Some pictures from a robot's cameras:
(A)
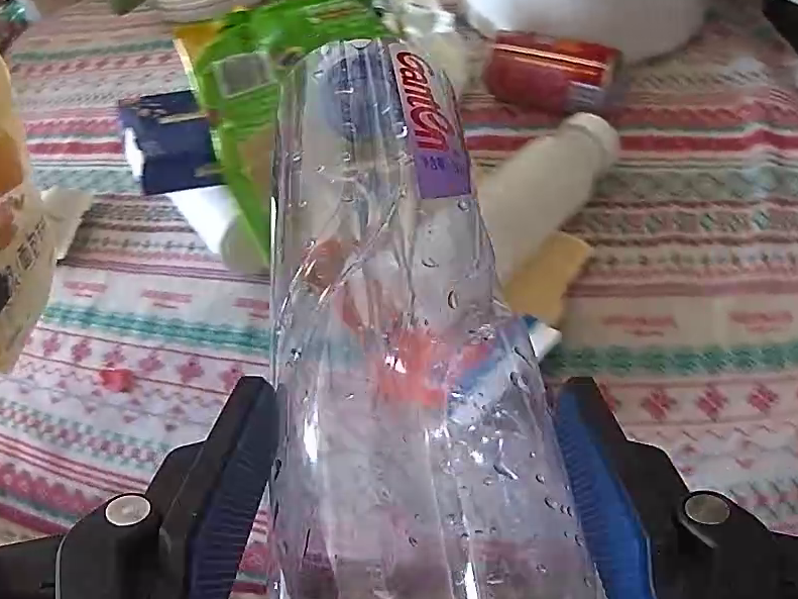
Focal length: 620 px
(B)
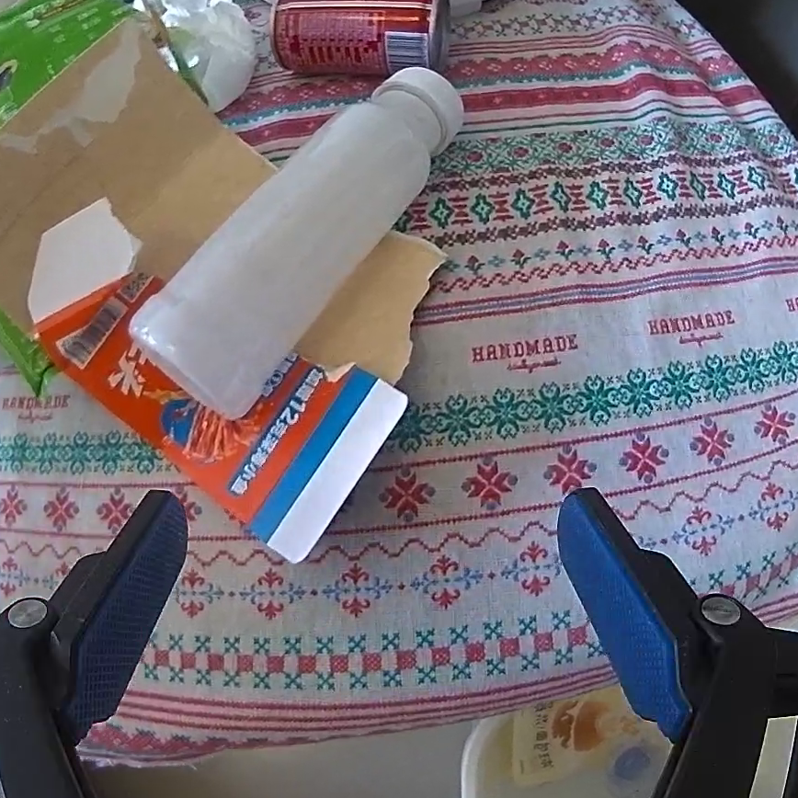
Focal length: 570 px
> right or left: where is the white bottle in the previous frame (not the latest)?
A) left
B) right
B)
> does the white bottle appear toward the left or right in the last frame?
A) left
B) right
A)
